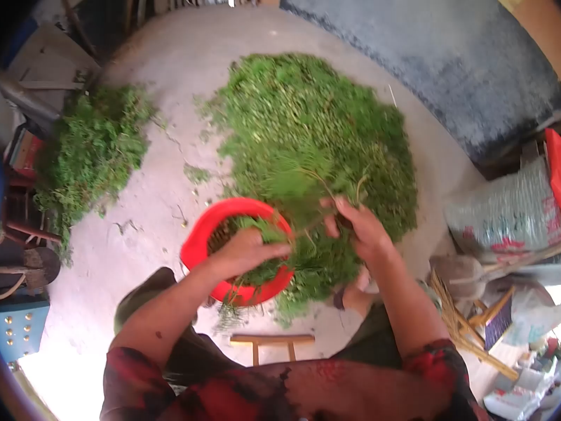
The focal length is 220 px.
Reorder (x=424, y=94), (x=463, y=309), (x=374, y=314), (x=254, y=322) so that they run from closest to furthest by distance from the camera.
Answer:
(x=374, y=314)
(x=254, y=322)
(x=463, y=309)
(x=424, y=94)

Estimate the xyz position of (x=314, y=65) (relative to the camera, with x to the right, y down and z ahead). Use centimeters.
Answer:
(16.4, -75.6, 93.0)

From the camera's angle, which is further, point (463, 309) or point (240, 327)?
point (463, 309)

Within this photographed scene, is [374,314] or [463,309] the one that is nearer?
[374,314]

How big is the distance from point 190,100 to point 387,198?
3.327 ft

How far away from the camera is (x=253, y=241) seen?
329 mm

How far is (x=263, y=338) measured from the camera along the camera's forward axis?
724mm

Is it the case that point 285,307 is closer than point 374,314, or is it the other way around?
point 374,314

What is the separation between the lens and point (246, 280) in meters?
0.345

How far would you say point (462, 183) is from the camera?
3.152ft

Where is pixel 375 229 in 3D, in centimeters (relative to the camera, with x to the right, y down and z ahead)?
(15.2, 3.1, 32.2)

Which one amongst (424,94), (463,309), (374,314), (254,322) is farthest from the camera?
(424,94)

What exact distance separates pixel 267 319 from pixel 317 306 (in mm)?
193

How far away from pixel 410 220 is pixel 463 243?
1.129ft

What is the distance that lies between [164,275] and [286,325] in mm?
505

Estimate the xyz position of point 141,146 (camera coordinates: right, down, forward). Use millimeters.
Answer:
(-629, -281, 789)

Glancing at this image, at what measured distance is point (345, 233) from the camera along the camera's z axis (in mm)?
362

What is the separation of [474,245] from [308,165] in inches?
37.31

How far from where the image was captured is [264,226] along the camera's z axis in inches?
12.90

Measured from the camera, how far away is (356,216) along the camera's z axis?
0.334 m

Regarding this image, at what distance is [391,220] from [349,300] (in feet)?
1.279

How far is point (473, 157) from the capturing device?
1.002 meters

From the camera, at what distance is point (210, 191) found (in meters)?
0.795
